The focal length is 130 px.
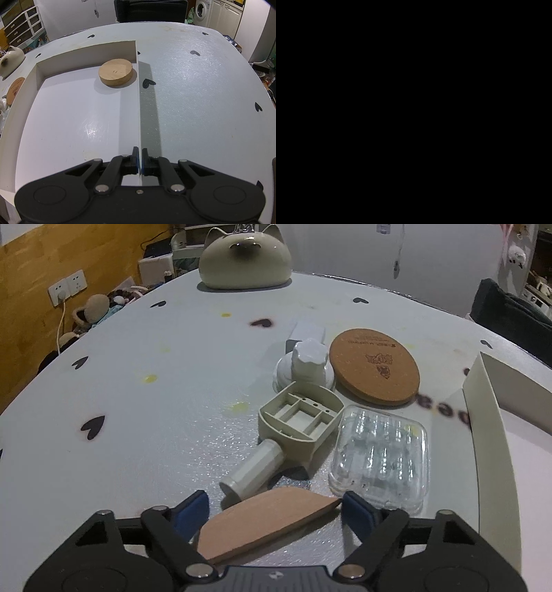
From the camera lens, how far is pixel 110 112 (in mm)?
202

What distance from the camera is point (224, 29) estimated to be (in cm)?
128.3

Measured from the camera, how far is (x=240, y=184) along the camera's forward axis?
0.046 metres

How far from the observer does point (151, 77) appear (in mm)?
238

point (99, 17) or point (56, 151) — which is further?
point (99, 17)

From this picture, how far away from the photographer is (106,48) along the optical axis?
237 millimetres

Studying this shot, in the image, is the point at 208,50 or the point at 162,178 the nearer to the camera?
the point at 162,178

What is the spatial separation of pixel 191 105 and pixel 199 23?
2.901 meters

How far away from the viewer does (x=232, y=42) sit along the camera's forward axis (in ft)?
3.520

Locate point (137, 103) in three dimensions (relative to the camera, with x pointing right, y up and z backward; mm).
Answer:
(-6, 26, -207)

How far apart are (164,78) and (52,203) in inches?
9.65

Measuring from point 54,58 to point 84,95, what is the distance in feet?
0.482

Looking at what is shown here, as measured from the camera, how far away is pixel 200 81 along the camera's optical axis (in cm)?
23.2

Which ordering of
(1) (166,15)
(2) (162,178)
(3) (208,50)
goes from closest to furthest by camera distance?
(2) (162,178)
(3) (208,50)
(1) (166,15)

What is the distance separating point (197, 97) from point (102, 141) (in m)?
0.174

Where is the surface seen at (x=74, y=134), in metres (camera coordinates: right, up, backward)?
(-0.106, -0.025, -0.184)

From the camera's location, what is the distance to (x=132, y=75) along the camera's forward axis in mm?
235

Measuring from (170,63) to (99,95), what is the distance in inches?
6.60

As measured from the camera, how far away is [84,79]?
243 millimetres

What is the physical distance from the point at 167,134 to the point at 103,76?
152 millimetres

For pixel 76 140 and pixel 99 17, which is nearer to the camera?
pixel 76 140

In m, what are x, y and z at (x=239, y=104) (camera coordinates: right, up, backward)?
(0.198, 0.031, -0.203)

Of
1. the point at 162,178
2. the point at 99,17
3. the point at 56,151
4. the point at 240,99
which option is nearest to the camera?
the point at 162,178
